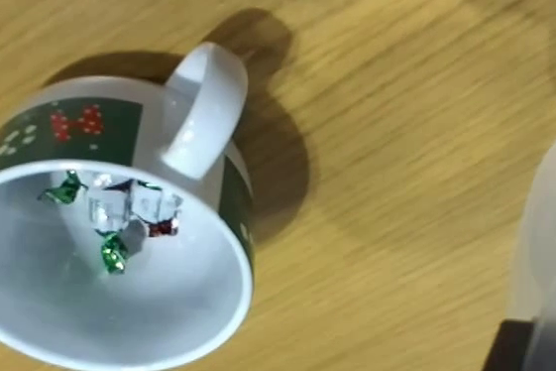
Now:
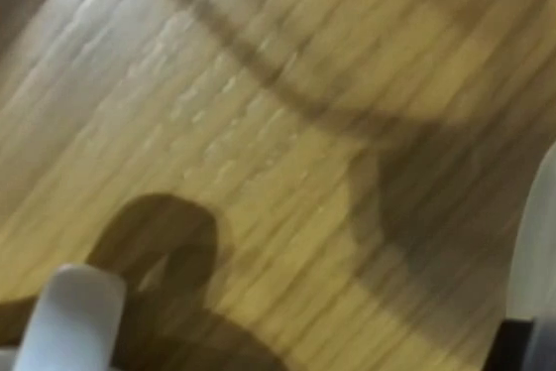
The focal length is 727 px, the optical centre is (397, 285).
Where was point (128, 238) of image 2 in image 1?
[234, 32]
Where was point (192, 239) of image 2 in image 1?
[273, 44]
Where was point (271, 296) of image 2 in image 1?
[310, 94]
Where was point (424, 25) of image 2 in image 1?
out of view
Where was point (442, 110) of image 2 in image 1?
[452, 9]
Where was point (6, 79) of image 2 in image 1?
out of view
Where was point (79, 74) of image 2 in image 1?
out of view
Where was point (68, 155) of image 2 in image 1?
out of view
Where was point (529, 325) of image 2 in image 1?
on the gripper
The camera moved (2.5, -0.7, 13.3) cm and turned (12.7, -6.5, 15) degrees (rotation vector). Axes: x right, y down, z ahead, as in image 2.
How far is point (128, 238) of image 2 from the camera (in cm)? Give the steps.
In image 1: (234, 32)
Lens distortion: small
Corrected for the turn = (234, 32) rotated by (-12.7, 6.5, -15) degrees = (288, 241)
Shift in x = 288 − 128 = 160 px
Pixels from centre = 288 − 397 = -109 px
Depth = (focal length × move right − pixels from centre × move ahead) ÷ shift = (727 × 2.5 − (-109) × 13.3) ÷ 160 = (1817.5 − (-1449.7)) ÷ 160 = 3267.2 ÷ 160 = 20.4 cm
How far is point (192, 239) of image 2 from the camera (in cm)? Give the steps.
In image 1: (273, 44)
Lens distortion: small
Corrected for the turn = (273, 44) rotated by (-12.7, 6.5, -15) degrees = (325, 241)
Shift in x = 325 − 192 = 133 px
Pixels from centre = 325 − 397 = -72 px
Depth = (focal length × move right − pixels from centre × move ahead) ÷ shift = (727 × 2.5 − (-72) × 13.3) ÷ 133 = (1817.5 − (-957.6)) ÷ 133 = 2775.1 ÷ 133 = 20.9 cm
